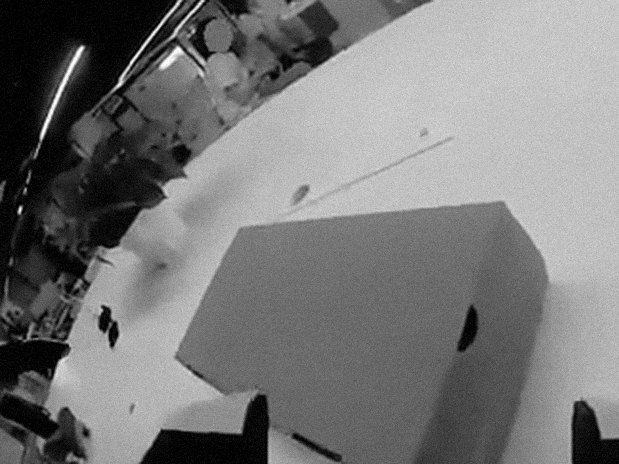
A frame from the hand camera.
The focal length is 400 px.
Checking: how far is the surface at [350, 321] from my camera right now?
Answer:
22.7 centimeters.
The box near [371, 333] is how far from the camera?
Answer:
21.0 centimeters.
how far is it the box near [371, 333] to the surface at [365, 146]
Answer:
39.1 centimeters.
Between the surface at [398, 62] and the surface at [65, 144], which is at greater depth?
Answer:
The surface at [65, 144].
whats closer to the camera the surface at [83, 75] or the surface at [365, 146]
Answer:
The surface at [365, 146].
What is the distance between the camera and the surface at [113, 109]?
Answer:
546.5 centimeters.
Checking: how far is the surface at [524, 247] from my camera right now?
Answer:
20.5 centimeters.
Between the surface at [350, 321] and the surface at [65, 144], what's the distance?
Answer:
619.3 centimeters.
